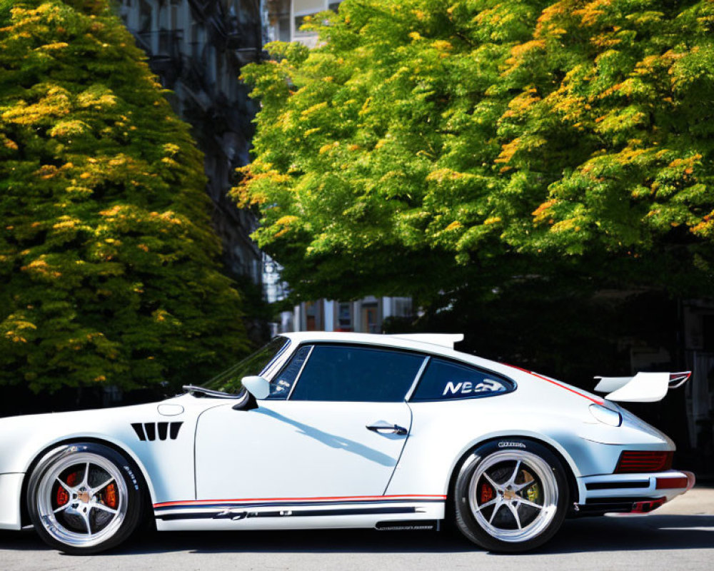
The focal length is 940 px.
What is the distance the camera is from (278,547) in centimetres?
603

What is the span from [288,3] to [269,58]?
81.8 feet

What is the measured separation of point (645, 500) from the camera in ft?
19.1

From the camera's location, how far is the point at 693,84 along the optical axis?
12109 mm

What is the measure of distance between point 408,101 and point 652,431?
373 inches

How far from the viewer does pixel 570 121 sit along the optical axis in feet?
42.6

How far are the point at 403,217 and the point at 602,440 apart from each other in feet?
28.3

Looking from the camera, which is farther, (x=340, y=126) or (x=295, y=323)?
(x=295, y=323)

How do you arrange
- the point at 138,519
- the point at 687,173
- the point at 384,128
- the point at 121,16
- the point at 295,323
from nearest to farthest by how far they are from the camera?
the point at 138,519 < the point at 687,173 < the point at 384,128 < the point at 121,16 < the point at 295,323

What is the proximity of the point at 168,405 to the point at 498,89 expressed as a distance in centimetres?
934

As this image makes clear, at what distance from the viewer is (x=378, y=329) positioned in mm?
55281

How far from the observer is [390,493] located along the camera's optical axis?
576 cm

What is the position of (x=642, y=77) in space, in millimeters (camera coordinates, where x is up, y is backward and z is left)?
(2752, -12367, -3781)

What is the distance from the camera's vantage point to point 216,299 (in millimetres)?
18906

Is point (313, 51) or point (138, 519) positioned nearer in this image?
point (138, 519)

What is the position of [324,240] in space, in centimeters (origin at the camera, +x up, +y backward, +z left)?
(71, -1487, 52)

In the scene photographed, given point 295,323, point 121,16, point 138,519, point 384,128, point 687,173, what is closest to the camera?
point 138,519

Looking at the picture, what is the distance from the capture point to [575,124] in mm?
12812

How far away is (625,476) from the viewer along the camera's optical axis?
5801 millimetres

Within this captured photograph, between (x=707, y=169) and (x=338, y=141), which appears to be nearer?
(x=707, y=169)

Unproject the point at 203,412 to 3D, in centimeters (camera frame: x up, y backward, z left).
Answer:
(-79, -586, 96)

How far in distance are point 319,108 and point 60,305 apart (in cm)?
565

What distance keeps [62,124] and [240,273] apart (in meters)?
20.5
